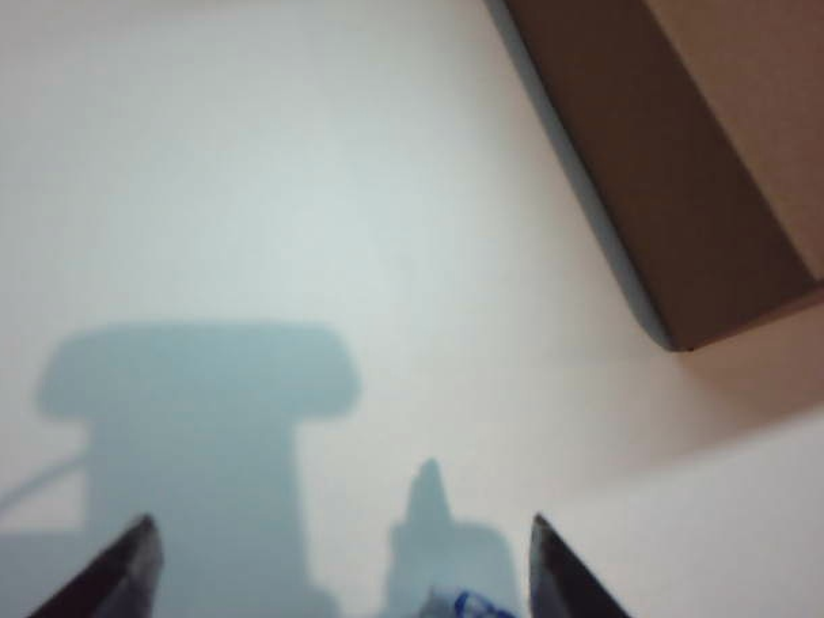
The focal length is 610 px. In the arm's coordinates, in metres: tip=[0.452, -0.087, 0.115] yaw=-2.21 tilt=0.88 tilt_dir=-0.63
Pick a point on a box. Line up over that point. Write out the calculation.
Box: pixel (661, 144)
Going straight down, the gripper lands at: (365, 539)
Gap right in the image ≈ 0.074 m
Gap up in the image ≈ 0.098 m
Image right, in the arm's axes = (cos(yaw), sin(yaw)) = (cos(-2.21), sin(-2.21)) = (-0.597, -0.803)
Image up, in the arm's axes = (-sin(yaw), cos(yaw)) = (0.803, -0.597)
Move = gap right * image right + gap up * image up = 0.074 * (-0.597, -0.803) + 0.098 * (0.803, -0.597) = (0.035, -0.118) m
Target = tip + move = (0.452, -0.087) + (0.035, -0.118) = (0.487, -0.205) m
Distance to move = sqrt(0.035^2 + (-0.118)^2) = 0.123 m
Already lined up (within 0.02 m)? 0.123 >= 0.02, so no
